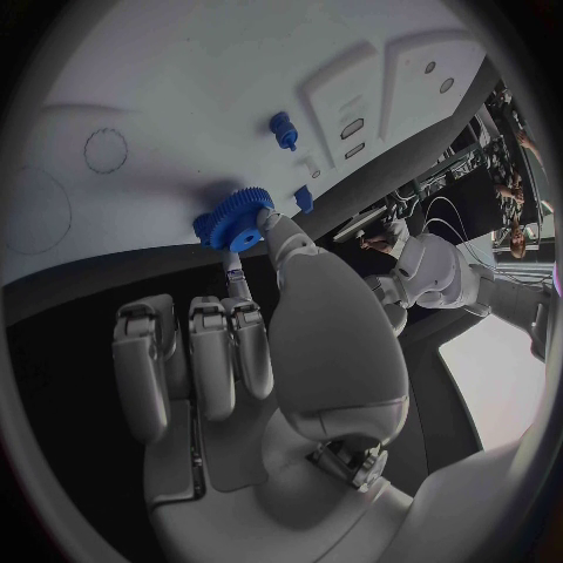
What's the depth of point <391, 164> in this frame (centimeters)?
22.8cm
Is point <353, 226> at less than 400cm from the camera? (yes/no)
Yes
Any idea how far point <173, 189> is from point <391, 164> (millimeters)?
353mm
